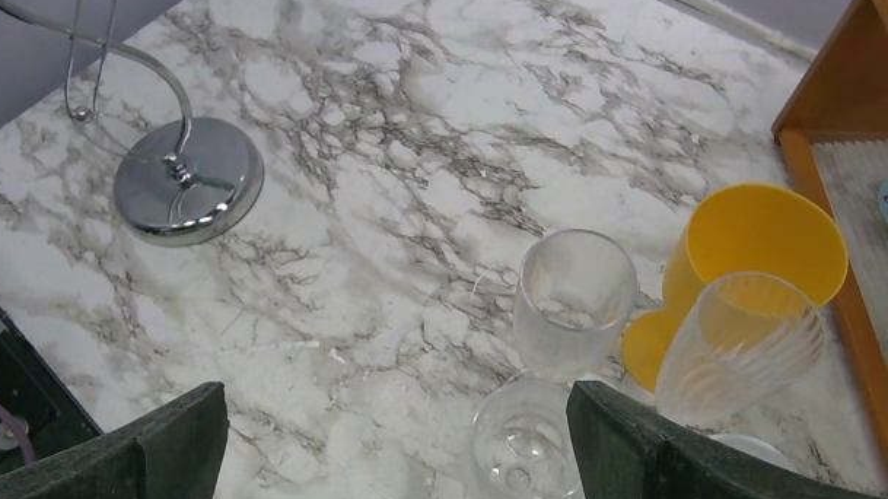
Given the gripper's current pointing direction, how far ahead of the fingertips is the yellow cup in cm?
About 16.8 cm along the axis.

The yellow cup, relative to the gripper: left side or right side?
Right, that's it.

